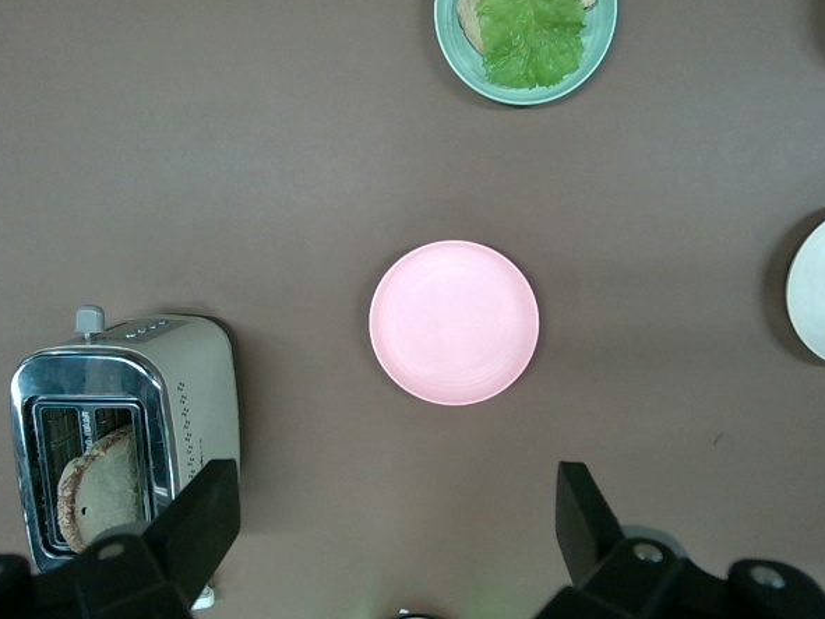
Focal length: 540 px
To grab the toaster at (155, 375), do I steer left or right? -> left
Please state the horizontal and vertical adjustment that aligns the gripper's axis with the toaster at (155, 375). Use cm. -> 24.6 to the left, 4.6 down
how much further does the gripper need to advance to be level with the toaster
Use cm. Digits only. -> 33.0
